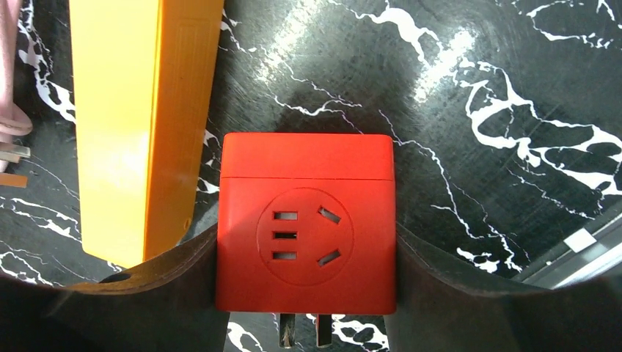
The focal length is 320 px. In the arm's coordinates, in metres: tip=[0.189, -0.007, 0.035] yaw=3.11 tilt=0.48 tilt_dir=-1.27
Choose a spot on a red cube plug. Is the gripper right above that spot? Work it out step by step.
Red cube plug: pixel (305, 254)
Going straight down, the gripper lands at: (307, 219)
Offset right in the picture ≈ 0.007 m
Offset up in the picture ≈ 0.013 m, ignoring height (the point only appears below the landing spot because of the viewpoint)
Picture right, in the arm's axes = (cos(yaw), sin(yaw)) = (cos(3.11), sin(3.11)) = (-1.000, 0.032)
Picture up, in the arm's axes = (-sin(yaw), cos(yaw)) = (-0.032, -1.000)
Move = offset right * picture right + offset up * picture up = 0.007 * (-1.000, 0.032) + 0.013 * (-0.032, -1.000) = (-0.007, -0.013) m
Goal = tip + move = (0.189, -0.007) + (-0.007, -0.013) = (0.182, -0.020) m
Distance to move = sqrt((-0.007)^2 + (-0.013)^2) = 0.015 m
Lined up (within 0.02 m)? 0.015 < 0.02, so yes
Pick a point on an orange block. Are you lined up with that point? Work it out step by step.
Orange block: pixel (143, 40)
Going straight down, the gripper lands at: (307, 219)
Offset right in the picture ≈ -0.050 m
Offset up in the picture ≈ 0.077 m
Picture right, in the arm's axes = (cos(yaw), sin(yaw)) = (cos(3.11), sin(3.11)) = (-1.000, 0.032)
Picture up, in the arm's axes = (-sin(yaw), cos(yaw)) = (-0.032, -1.000)
Move = offset right * picture right + offset up * picture up = -0.050 * (-1.000, 0.032) + 0.077 * (-0.032, -1.000) = (0.048, -0.079) m
Goal = tip + move = (0.189, -0.007) + (0.048, -0.079) = (0.237, -0.086) m
Distance to move = sqrt(0.048^2 + (-0.079)^2) = 0.092 m
Lined up (within 0.02 m)? 0.092 >= 0.02, so no
